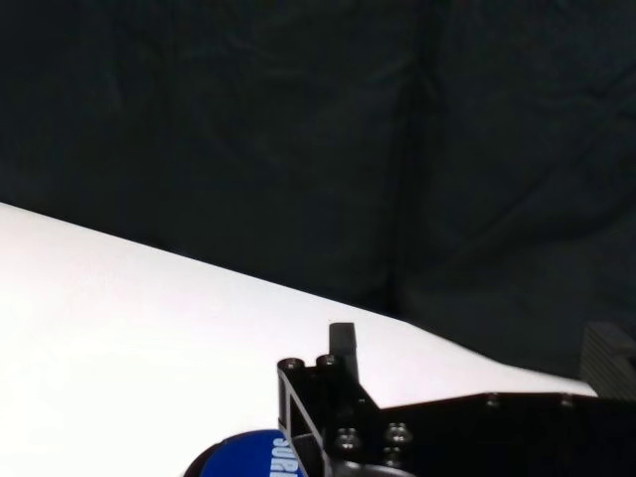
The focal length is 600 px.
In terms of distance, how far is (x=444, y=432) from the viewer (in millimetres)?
109

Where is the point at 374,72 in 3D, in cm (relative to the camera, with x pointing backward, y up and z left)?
(-41.7, 12.1, -3.2)

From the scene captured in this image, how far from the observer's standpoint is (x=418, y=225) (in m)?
0.44

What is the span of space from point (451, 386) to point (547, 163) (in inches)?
5.96

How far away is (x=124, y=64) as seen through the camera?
1.538 ft

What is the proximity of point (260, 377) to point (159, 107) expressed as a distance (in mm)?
234

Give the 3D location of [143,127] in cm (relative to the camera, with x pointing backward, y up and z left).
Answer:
(-48.5, 9.6, 14.7)

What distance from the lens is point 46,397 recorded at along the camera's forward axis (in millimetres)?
321

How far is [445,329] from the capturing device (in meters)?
0.44

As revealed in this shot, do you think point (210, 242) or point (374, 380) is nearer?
point (374, 380)

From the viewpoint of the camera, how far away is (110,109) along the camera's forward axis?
49.2cm

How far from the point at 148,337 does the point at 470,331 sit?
8.70 inches

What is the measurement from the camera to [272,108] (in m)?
0.44

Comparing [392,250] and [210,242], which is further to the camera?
[210,242]

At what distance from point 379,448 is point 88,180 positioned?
0.49 metres

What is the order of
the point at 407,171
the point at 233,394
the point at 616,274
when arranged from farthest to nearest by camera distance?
the point at 407,171, the point at 616,274, the point at 233,394

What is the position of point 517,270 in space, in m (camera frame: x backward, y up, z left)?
(-0.403, -0.016, -0.127)

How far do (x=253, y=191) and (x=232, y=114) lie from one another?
6.1cm

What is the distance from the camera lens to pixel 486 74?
379mm

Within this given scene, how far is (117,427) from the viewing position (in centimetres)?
30.5

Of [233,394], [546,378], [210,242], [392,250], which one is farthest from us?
[210,242]

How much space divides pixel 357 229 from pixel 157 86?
0.617ft

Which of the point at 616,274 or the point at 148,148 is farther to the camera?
the point at 148,148
